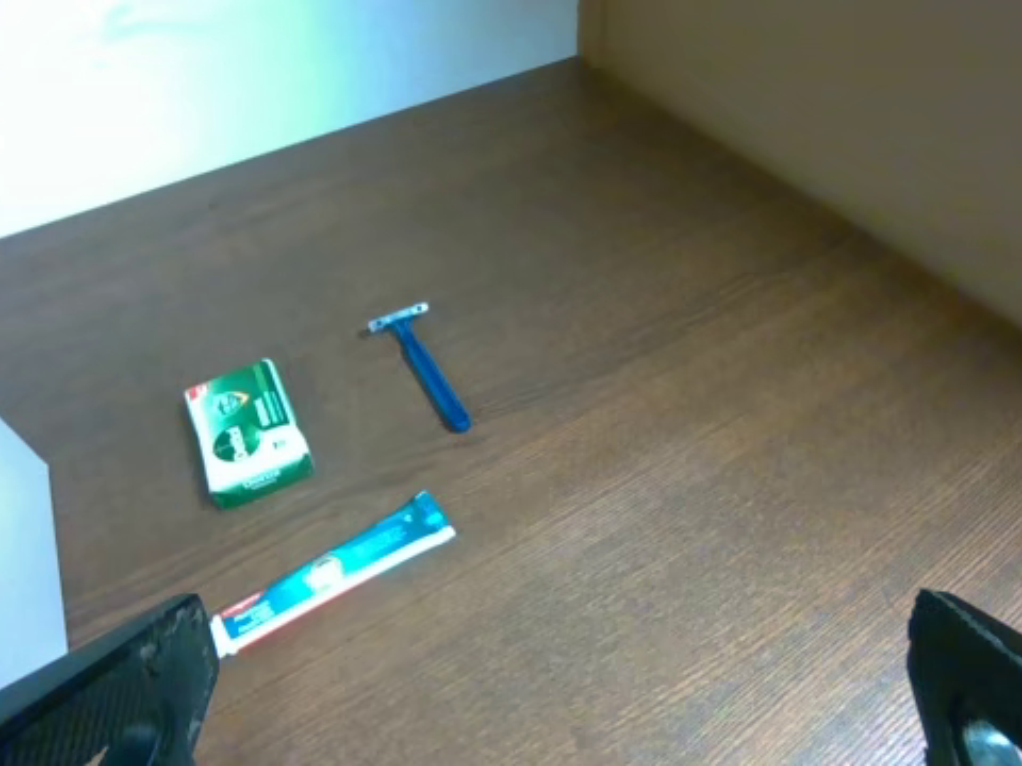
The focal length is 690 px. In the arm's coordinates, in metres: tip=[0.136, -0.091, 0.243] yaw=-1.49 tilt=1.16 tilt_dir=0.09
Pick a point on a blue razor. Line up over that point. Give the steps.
Blue razor: pixel (394, 320)
Going straight down, the gripper lands: below the image
Gap right in the image: about -0.114 m
Gap up in the image: about 0.327 m
Image right, in the arm's axes = (cos(yaw), sin(yaw)) = (cos(-1.49), sin(-1.49)) = (0.081, -0.997)
Image up, in the arm's axes = (-sin(yaw), cos(yaw)) = (0.997, 0.081)
Move = gap right * image right + gap up * image up = -0.114 * (0.081, -0.997) + 0.327 * (0.997, 0.081) = (0.317, 0.140) m
Goal = tip + move = (0.136, -0.091) + (0.317, 0.140) = (0.453, 0.049) m
Distance to move = sqrt(0.317^2 + 0.140^2) = 0.347 m
Lined up already (within 0.02 m)? 0.347 >= 0.02, so no
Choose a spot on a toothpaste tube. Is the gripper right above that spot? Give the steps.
Toothpaste tube: pixel (414, 530)
Going straight down, the gripper lands: below the image
Gap right in the image: about -0.078 m
Gap up in the image: about 0.156 m
Image right, in the arm's axes = (cos(yaw), sin(yaw)) = (cos(-1.49), sin(-1.49)) = (0.081, -0.997)
Image up, in the arm's axes = (-sin(yaw), cos(yaw)) = (0.997, 0.081)
Move = gap right * image right + gap up * image up = -0.078 * (0.081, -0.997) + 0.156 * (0.997, 0.081) = (0.149, 0.090) m
Goal = tip + move = (0.136, -0.091) + (0.149, 0.090) = (0.285, -0.001) m
Distance to move = sqrt(0.149^2 + 0.090^2) = 0.174 m
Lined up (within 0.02 m)? 0.174 >= 0.02, so no
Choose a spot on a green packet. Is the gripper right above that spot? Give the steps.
Green packet: pixel (254, 447)
Going straight down, the gripper lands: below the image
Gap right in the image: about -0.174 m
Gap up in the image: about 0.201 m
Image right, in the arm's axes = (cos(yaw), sin(yaw)) = (cos(-1.49), sin(-1.49)) = (0.081, -0.997)
Image up, in the arm's axes = (-sin(yaw), cos(yaw)) = (0.997, 0.081)
Move = gap right * image right + gap up * image up = -0.174 * (0.081, -0.997) + 0.201 * (0.997, 0.081) = (0.186, 0.190) m
Goal = tip + move = (0.136, -0.091) + (0.186, 0.190) = (0.322, 0.099) m
Distance to move = sqrt(0.186^2 + 0.190^2) = 0.266 m
Lined up (within 0.02 m)? 0.266 >= 0.02, so no
